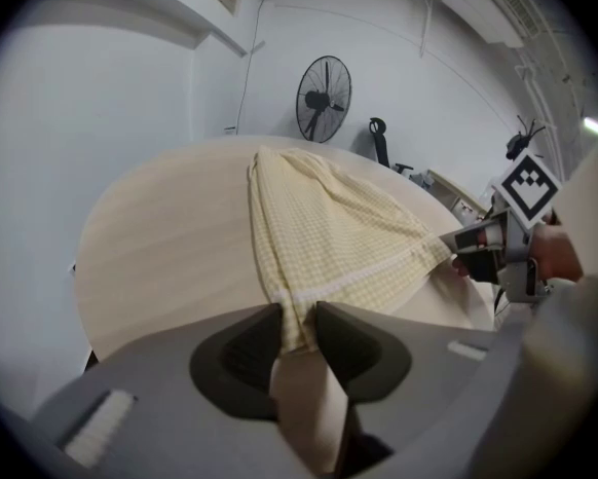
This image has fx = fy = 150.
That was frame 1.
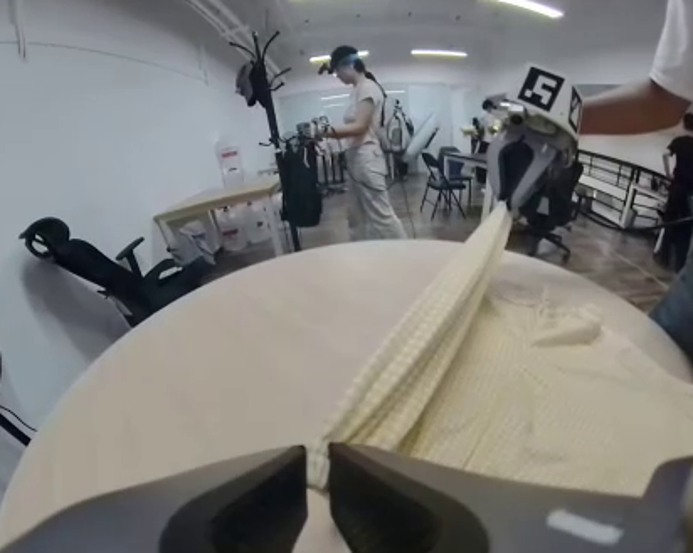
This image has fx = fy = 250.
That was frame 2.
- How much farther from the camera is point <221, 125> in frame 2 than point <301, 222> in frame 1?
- 2905 millimeters.
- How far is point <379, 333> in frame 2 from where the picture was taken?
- Around 308 millimeters.
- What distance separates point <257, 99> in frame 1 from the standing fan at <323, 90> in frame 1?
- Around 730 millimeters.
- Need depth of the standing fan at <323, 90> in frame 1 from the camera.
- Around 956 millimeters.
